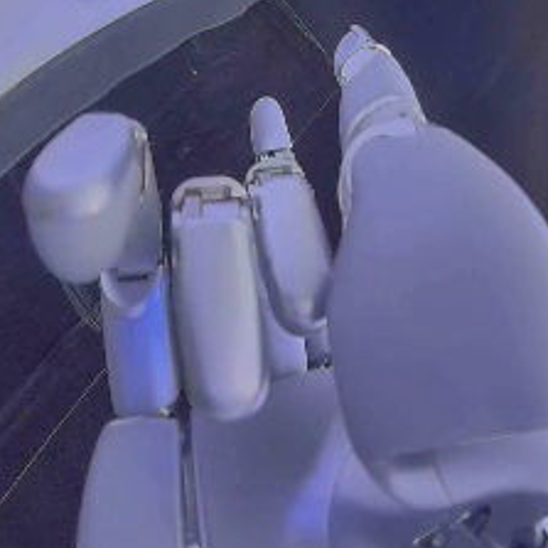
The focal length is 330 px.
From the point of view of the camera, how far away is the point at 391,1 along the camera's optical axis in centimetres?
75.9

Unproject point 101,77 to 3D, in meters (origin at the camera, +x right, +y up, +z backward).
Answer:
(-0.155, 0.122, -0.249)

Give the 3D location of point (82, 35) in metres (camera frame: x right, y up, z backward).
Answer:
(-0.145, 0.121, -0.193)

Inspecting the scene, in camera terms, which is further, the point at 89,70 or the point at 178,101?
the point at 178,101

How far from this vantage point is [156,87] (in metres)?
0.683

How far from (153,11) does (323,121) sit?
2.143 ft

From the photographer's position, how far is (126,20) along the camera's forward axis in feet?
0.720

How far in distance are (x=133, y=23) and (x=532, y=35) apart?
1.012 meters

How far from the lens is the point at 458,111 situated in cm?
84.3

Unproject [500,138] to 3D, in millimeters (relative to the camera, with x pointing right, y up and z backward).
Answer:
(702, 317, -826)

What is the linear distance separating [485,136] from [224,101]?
2.584 ft

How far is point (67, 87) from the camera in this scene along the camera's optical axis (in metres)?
0.224

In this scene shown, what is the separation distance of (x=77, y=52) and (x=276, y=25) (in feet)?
2.353

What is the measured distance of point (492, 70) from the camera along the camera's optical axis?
73.6 cm

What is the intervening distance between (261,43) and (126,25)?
631 mm

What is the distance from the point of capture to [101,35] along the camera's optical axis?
0.212 meters

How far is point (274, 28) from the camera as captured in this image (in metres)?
0.778

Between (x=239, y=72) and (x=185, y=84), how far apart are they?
13.7 cm

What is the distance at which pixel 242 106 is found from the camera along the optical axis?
752 mm
